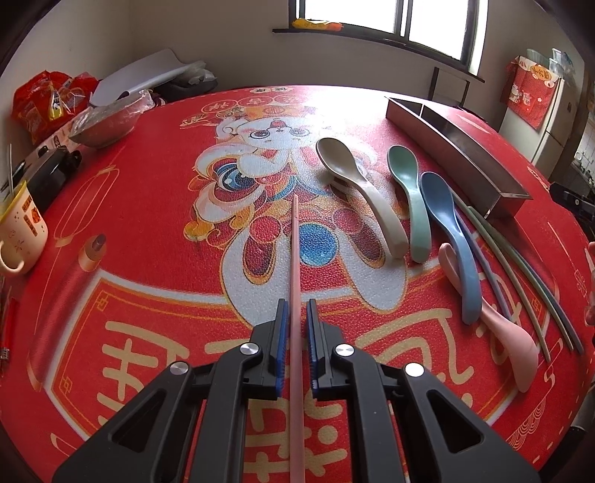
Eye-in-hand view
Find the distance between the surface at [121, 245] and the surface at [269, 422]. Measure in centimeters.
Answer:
~18.1 centimetres
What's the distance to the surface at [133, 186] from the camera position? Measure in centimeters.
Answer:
~21.3 centimetres
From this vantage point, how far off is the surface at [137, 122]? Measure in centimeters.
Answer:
~37.3 centimetres
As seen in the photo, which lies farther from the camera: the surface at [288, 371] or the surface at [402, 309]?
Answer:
the surface at [402, 309]
